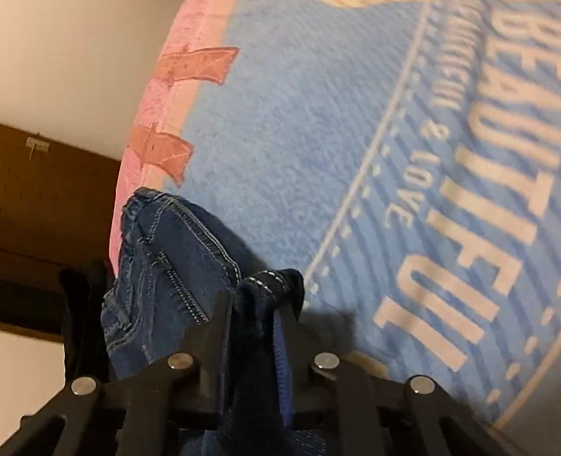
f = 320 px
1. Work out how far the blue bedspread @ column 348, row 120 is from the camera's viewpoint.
Approximately 16 cm.
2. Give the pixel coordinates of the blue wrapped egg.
No blue wrapped egg in view, so I can't say.
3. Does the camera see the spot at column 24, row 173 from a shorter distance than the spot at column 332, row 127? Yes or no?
no
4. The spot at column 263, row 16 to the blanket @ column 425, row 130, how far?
It comes to 21 cm.
